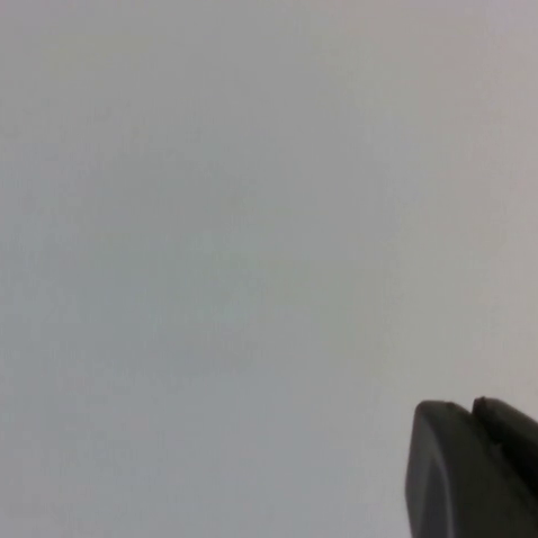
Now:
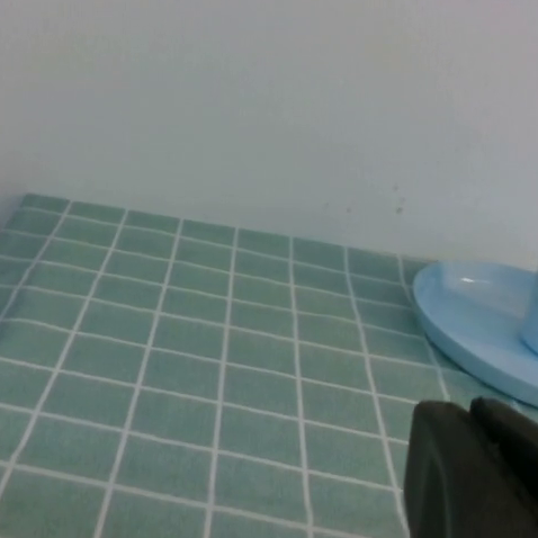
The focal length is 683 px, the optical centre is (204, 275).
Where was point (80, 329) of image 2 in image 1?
out of view
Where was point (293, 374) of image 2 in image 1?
out of view
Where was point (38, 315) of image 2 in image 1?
out of view
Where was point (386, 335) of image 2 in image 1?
out of view
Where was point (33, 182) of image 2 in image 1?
out of view
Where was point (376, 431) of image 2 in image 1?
out of view
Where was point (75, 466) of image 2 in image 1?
out of view
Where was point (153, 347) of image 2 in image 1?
out of view
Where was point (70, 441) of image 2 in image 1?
out of view
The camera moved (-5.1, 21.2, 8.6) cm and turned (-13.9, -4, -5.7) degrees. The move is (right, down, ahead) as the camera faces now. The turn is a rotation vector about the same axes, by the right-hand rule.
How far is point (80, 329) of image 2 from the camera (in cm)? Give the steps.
In image 1: out of view, so can't triangulate
Depth ≈ 46.3 cm
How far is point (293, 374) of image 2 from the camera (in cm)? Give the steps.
In image 1: out of view, so can't triangulate
Depth ≈ 45.6 cm
